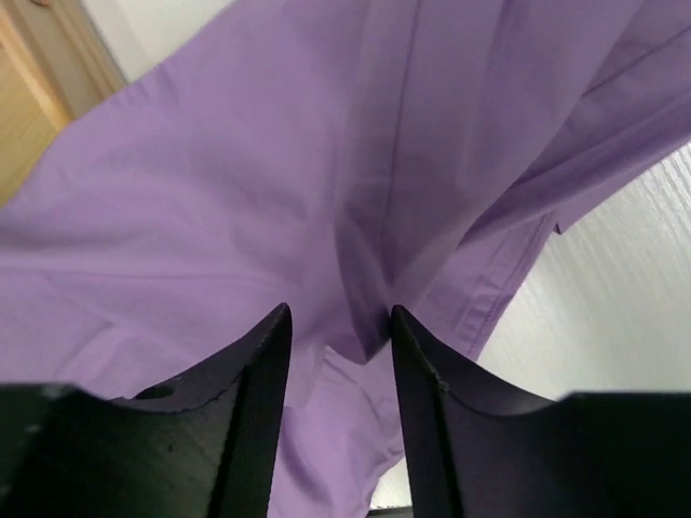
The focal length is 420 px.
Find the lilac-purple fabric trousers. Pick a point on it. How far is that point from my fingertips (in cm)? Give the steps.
Where the fingertips would meet: pixel (339, 309), depth: about 14.9 cm
Lilac-purple fabric trousers: pixel (337, 159), depth: about 20.7 cm
Forward = object depth - fingertip depth = 20.7 - 14.9 = 5.8 cm
Right of the fingertips: about -0.2 cm
Down from the fingertips: about -6.7 cm
Total distance = sqrt(forward^2 + right^2 + down^2) = sqrt(5.8^2 + (-0.2)^2 + (-6.7)^2) = 8.9 cm
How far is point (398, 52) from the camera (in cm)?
17.0
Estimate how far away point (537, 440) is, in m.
0.039
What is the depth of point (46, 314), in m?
0.316
